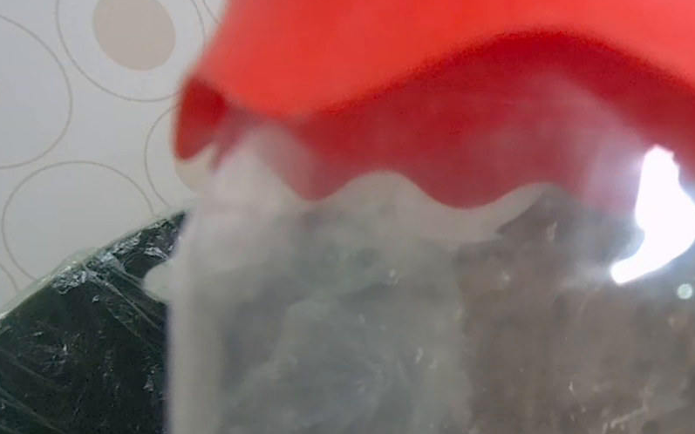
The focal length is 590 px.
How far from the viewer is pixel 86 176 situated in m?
0.575

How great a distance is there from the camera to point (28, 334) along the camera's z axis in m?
0.344

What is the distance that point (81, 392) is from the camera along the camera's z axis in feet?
1.183

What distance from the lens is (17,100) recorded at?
545 millimetres

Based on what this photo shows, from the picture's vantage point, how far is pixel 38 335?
1.141 feet

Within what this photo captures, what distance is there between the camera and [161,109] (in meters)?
0.591

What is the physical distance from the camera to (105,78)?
569 millimetres

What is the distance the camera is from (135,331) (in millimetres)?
374

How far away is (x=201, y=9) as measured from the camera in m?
0.593
